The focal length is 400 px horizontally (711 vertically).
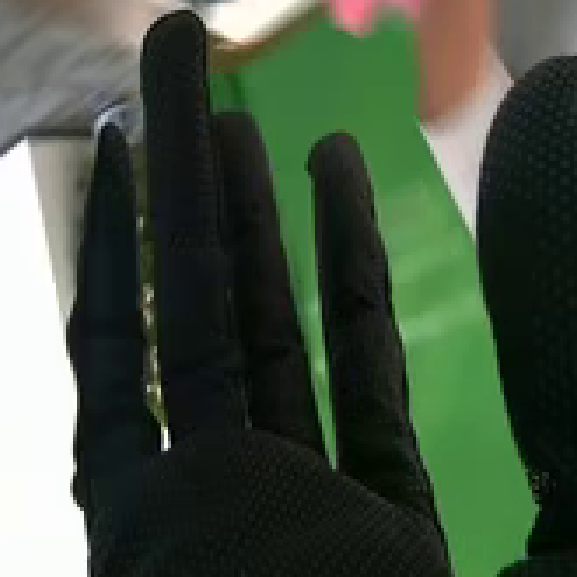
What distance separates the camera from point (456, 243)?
1.195 metres

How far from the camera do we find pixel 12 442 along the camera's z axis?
227.0cm

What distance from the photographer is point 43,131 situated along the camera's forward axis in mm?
2068

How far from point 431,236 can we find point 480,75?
2.511 ft

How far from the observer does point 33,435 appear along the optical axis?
224.8cm

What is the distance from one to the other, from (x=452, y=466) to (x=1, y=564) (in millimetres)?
2651

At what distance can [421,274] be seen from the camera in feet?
4.034

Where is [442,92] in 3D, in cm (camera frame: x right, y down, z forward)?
(18.3, -13.3, 48.3)

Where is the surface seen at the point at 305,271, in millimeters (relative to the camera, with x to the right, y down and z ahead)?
(55, -34, 1337)

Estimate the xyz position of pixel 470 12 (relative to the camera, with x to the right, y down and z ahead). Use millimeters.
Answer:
(200, -172, 443)

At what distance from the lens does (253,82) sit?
1.267m

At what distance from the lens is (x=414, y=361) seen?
1.288 m

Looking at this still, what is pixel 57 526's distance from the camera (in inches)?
90.13

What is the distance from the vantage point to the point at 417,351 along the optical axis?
4.200ft

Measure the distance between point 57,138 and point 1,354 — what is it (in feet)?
2.629

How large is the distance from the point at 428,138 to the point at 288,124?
766 mm
